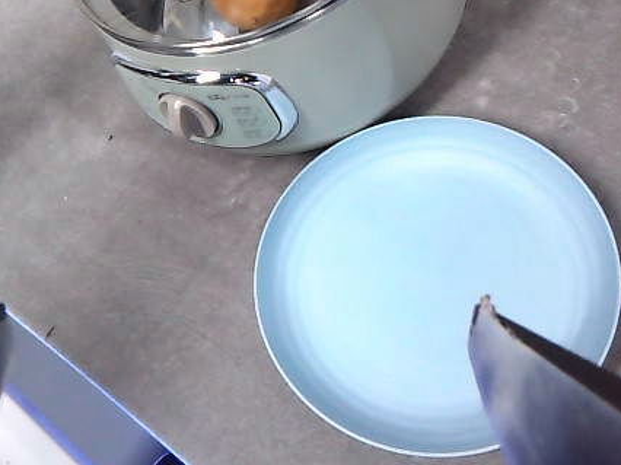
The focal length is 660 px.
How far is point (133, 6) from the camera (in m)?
0.444
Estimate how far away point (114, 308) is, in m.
0.465
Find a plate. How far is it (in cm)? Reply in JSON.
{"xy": [436, 286], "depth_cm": 38.8}
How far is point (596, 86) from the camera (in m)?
0.410
